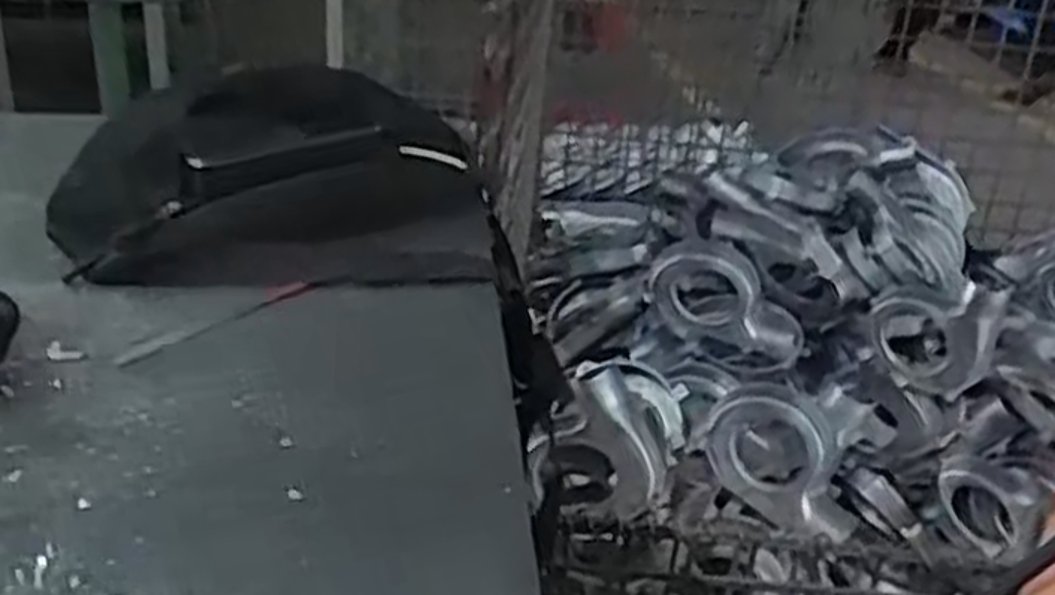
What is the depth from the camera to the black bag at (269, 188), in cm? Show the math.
Opposite edges: (46, 204), (478, 187)
Real span across the view ~ 27.2 cm
Span in the image = sqrt((478 - 46)**2 + (204 - 187)**2) = 432 px
Focal length ~ 1070 px
Distance from the camera = focal length * real span / span in the image = 1070 * 27.2 / 432 = 67.4 cm
